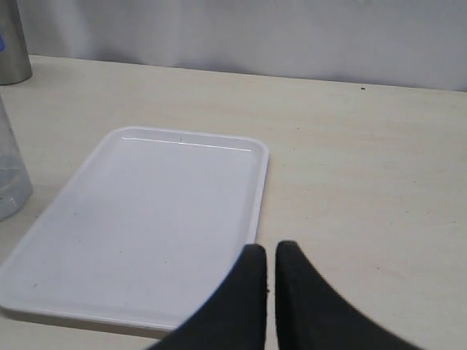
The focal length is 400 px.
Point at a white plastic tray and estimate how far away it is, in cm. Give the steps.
Pixel: (150, 225)
Opposite edges: (43, 213), (253, 240)
Apparent size = sqrt((253 - 43)^2 + (240 - 213)^2) = 212 px
Actual size: about 20.7 cm
Distance from the camera = focal length * actual size / apparent size = 400 * 20.7 / 212 = 39.1 cm
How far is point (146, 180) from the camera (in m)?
0.450
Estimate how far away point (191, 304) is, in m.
0.328
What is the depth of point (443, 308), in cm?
33.6
